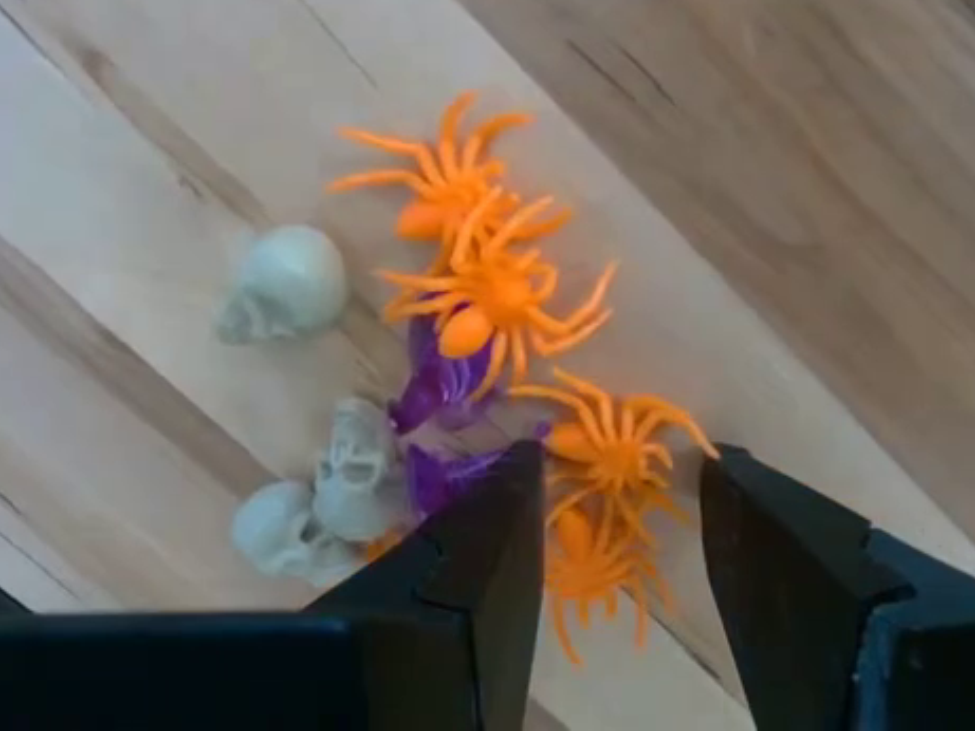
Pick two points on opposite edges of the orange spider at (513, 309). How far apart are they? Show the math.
True span ≈ 2.2 cm
Endpoints: (459, 231), (547, 356)
Span in the image = √((547 − 459)² + (356 − 231)²) = 153 px
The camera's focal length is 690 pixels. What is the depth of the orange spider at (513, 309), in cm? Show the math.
Distance from the camera = focal length × true span / span in the image = 690 × 2.2 / 153 = 9.9 cm
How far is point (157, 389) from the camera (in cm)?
12.8
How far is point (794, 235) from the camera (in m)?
0.090
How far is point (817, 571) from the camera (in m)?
0.067
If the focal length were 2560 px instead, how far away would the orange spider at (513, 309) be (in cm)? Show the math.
Distance from the camera = focal length × true span / span in the image = 2560 × 2.2 / 153 = 36.8 cm
